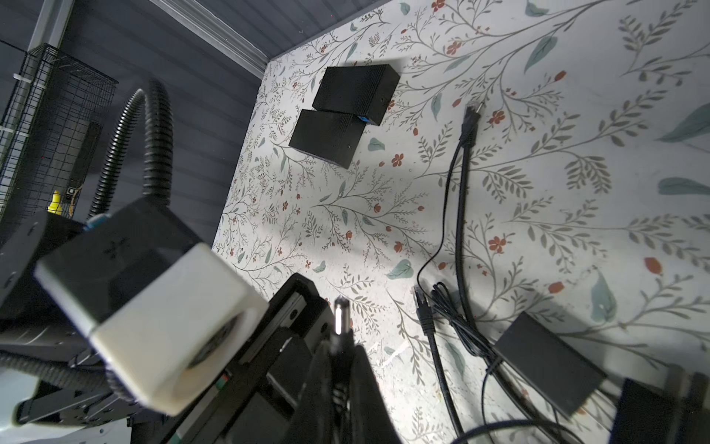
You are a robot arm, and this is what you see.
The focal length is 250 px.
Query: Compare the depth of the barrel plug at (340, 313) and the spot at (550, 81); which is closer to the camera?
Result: The barrel plug at (340, 313)
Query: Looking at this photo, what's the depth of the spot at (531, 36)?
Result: About 0.232 meters
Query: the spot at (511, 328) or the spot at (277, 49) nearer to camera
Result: The spot at (511, 328)
